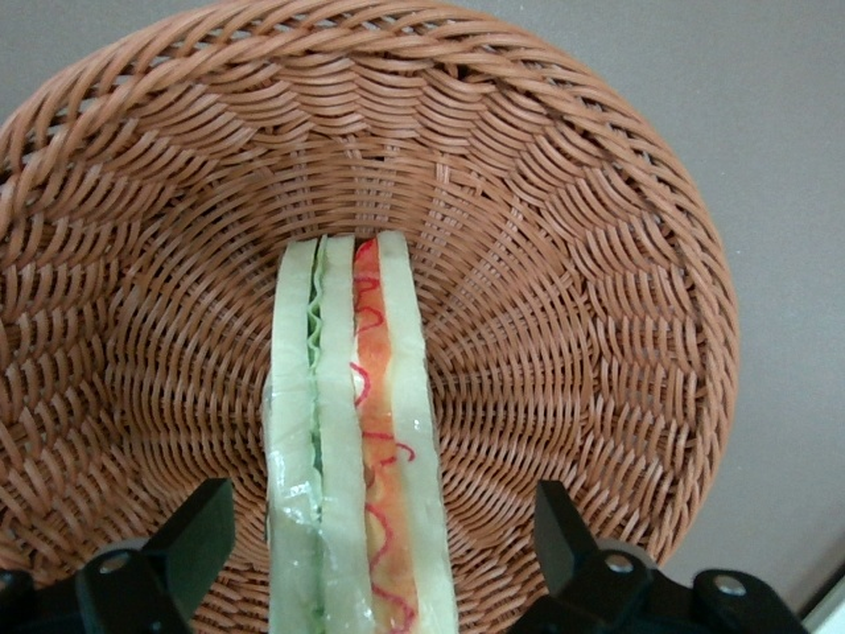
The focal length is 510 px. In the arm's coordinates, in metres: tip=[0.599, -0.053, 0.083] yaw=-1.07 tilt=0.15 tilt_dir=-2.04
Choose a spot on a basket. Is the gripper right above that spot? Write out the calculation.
Basket: at (242, 128)
Going straight down, the gripper lands at: (388, 487)
Offset right in the picture ≈ -0.048 m
Offset up in the picture ≈ 0.112 m
Picture right, in the arm's axes = (cos(yaw), sin(yaw)) = (cos(-1.07), sin(-1.07)) = (0.480, -0.877)
Picture up, in the arm's axes = (-sin(yaw), cos(yaw)) = (0.877, 0.480)
Move = offset right · picture right + offset up · picture up = -0.048 · (0.480, -0.877) + 0.112 · (0.877, 0.480) = (0.075, 0.096) m
New position = tip + move = (0.599, -0.053) + (0.075, 0.096) = (0.674, 0.043) m
Length of the move = √(0.075² + 0.096²) = 0.122 m
Lined up (within 0.02 m)? 0.122 ≥ 0.02, so no
